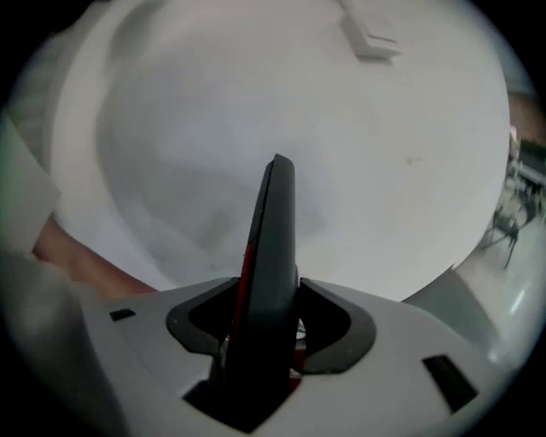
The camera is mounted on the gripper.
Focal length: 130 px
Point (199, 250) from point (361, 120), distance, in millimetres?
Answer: 476 mm
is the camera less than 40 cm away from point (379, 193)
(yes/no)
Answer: yes
